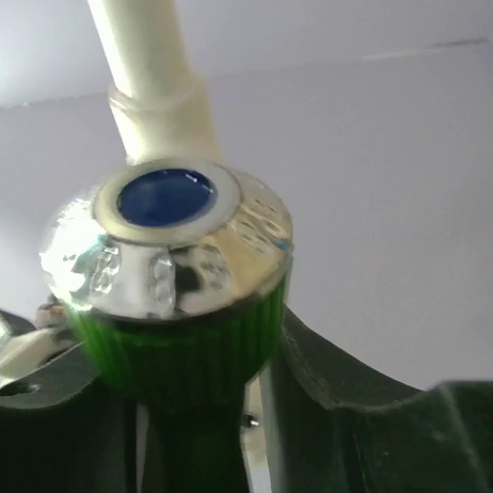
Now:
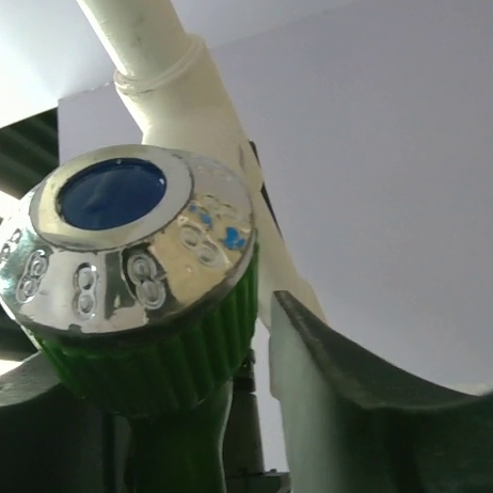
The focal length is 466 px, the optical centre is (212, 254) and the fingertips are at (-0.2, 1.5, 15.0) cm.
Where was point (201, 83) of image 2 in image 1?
[196, 113]
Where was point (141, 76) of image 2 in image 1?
[144, 98]
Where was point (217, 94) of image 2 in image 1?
[206, 125]
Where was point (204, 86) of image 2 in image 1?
[199, 116]
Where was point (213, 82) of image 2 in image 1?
[206, 114]
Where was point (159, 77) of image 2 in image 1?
[161, 101]
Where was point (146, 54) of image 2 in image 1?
[154, 80]
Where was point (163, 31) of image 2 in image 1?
[174, 62]
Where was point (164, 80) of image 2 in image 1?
[165, 105]
